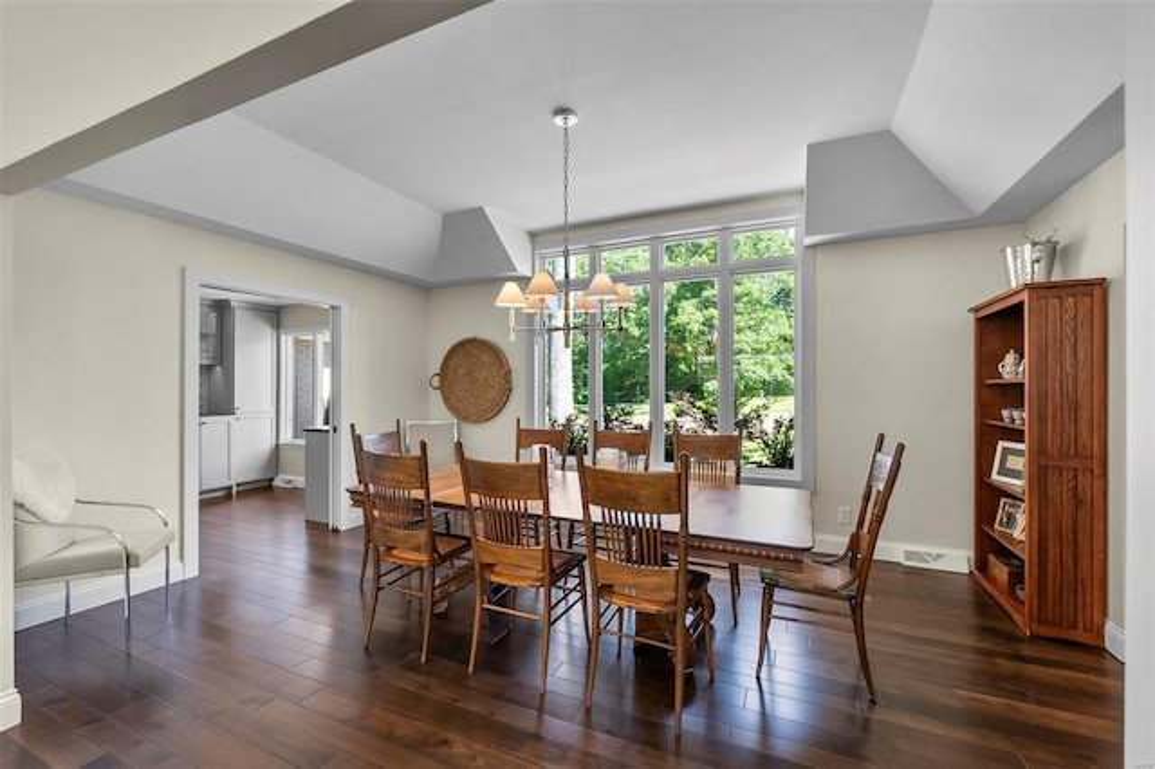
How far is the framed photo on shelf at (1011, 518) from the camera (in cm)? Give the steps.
Opposite edges: (1014, 498), (1006, 533)
True size ≈ 22.5 cm
Apparent size = √((1014 − 1006)² + (533 − 498)²) = 36 px
Focal length ≈ 530 px
Depth = focal length × true size / apparent size = 530 × 22.5 / 36 = 331.2 cm
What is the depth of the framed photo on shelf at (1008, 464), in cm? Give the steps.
Opposite edges: (1009, 441), (1009, 485)
True size ≈ 28.2 cm
Apparent size = 485 − 441 = 44 px
Depth = focal length × true size / apparent size = 530 × 28.2 / 44 = 339.7 cm
